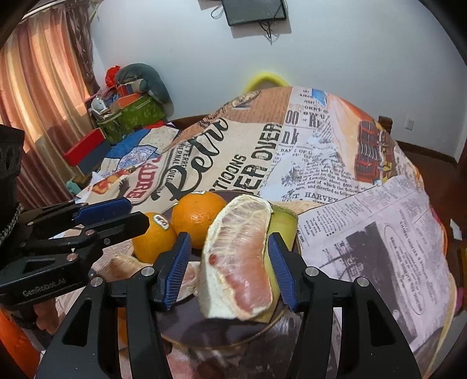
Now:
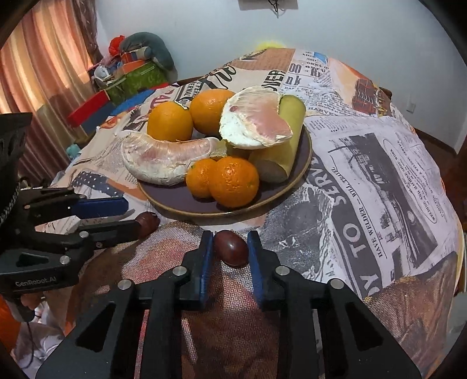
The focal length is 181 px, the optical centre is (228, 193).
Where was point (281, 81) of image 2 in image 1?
[276, 140]
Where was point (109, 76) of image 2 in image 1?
[105, 109]
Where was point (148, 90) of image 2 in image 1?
[143, 129]
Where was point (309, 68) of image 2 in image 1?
[308, 115]
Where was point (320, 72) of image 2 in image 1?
[320, 119]
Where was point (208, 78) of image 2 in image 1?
[197, 138]
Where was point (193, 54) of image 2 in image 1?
[188, 86]
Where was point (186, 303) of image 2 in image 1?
on the gripper
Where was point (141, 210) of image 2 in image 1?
hidden
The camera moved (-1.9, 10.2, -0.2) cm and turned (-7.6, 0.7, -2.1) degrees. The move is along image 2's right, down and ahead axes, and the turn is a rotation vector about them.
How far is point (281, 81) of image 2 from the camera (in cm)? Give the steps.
Same point in image 1: (276, 140)
Lens distortion: too large to triangulate
Estimated depth ≈ 33.8 cm
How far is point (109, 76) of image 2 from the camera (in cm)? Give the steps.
Same point in image 1: (105, 109)
Lens distortion: too large to triangulate
Estimated depth ≈ 115.9 cm
